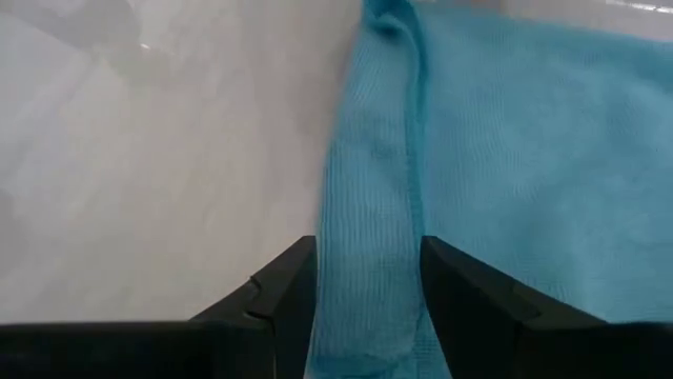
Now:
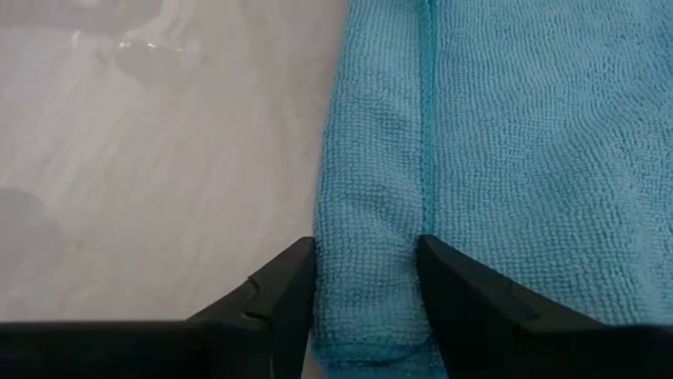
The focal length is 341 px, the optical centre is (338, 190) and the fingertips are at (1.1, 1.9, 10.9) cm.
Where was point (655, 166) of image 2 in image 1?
[599, 225]
